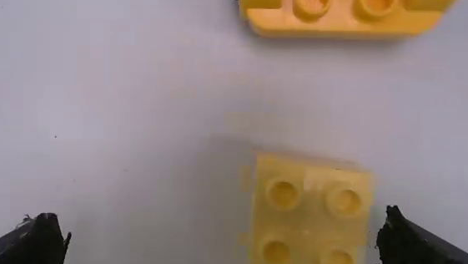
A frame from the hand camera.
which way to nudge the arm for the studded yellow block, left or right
Right.
